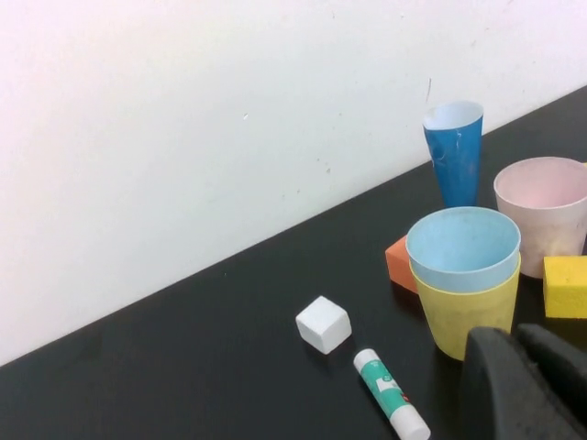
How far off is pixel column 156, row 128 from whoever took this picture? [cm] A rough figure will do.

I'd estimate 58 cm.

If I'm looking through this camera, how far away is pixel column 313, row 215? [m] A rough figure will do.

0.72 m, roughly.

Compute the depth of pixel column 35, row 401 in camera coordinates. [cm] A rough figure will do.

Pixel column 35, row 401 sits about 54 cm away.

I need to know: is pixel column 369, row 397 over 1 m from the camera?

no

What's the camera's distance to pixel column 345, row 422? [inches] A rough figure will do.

Its depth is about 17 in.

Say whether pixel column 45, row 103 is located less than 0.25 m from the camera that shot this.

no

